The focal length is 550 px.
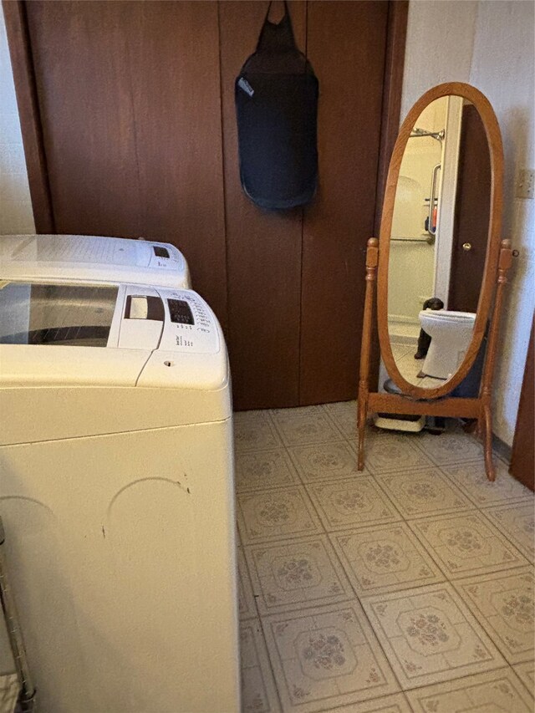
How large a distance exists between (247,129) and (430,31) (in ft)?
2.61

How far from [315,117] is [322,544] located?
1.55 meters

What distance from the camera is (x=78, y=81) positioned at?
197 centimetres

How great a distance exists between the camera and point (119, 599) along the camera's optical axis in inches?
36.7

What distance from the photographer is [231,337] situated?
94.2 inches

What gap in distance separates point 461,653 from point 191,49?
2.10m

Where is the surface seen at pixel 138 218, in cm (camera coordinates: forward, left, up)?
(217, 51, 55)

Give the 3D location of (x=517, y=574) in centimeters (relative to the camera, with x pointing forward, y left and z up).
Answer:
(157, -72, -62)

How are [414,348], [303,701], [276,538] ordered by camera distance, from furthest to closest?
[414,348], [276,538], [303,701]

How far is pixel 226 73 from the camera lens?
2.05 m

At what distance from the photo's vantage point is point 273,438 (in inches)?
90.5

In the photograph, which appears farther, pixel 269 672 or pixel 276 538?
pixel 276 538

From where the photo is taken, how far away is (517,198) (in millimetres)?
1978

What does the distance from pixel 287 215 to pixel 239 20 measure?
0.72 m

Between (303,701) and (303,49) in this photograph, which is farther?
(303,49)

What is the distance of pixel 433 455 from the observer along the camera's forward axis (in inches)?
85.4

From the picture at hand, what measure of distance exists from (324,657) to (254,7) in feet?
6.93

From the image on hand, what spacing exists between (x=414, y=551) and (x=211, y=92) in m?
1.76

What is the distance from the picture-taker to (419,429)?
2.28 meters

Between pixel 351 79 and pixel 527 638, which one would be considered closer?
pixel 527 638

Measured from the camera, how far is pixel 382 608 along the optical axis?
1.46 meters

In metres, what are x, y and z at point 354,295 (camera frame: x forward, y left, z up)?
(2.44, -0.39, 0.27)

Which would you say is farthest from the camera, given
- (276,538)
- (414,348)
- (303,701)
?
(414,348)
